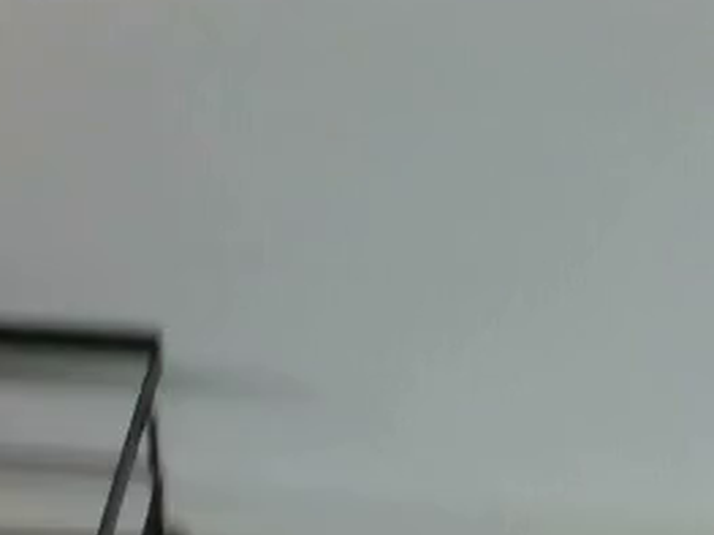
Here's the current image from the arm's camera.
Camera distance of point (x=99, y=196)? (Unit: millimetres)
Answer:
About 571 millimeters.
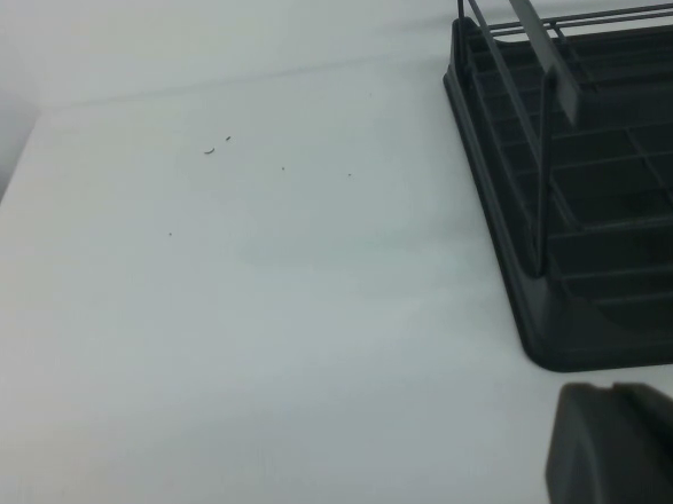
Camera distance of point (x=141, y=312)? (Unit: millimetres)
Answer:
About 381 millimeters.
